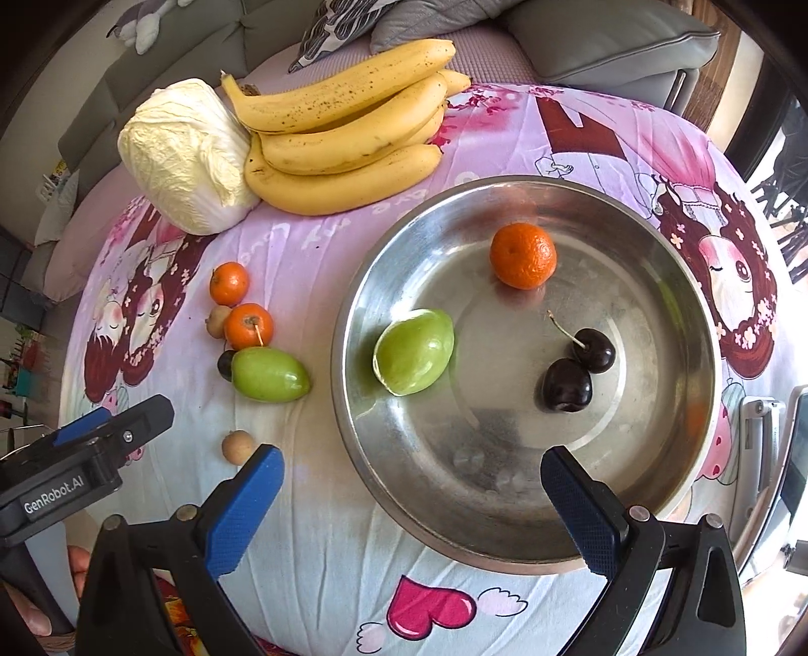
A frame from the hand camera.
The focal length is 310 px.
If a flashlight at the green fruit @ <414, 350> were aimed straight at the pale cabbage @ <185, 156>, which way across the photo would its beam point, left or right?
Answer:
Left.
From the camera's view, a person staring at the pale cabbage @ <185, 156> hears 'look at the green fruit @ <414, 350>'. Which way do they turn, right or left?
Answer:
Right.
